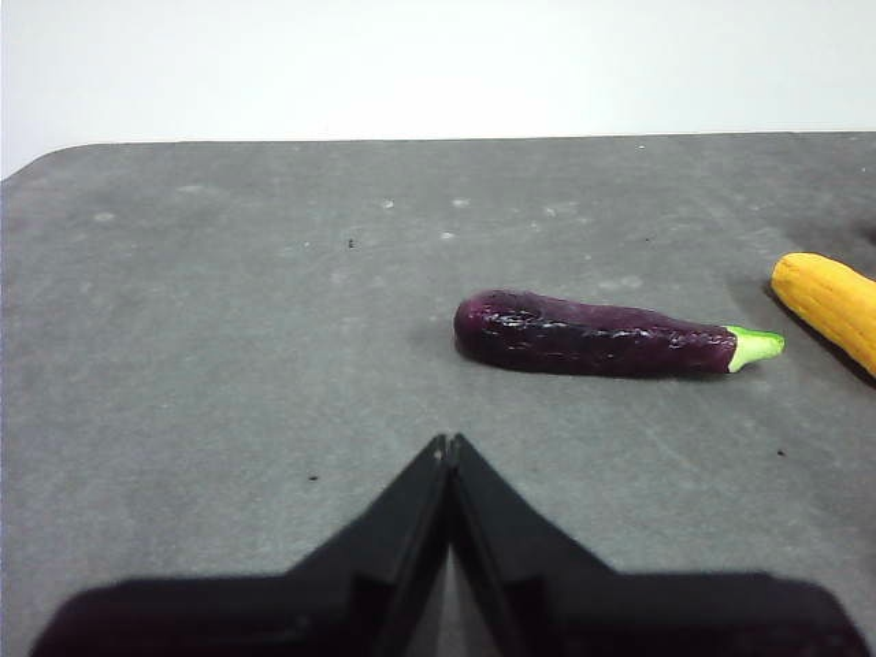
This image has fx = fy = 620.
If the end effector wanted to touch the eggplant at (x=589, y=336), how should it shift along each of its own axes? 0.076 m right, 0.049 m down, 0.197 m forward
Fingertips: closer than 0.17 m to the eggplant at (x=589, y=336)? no
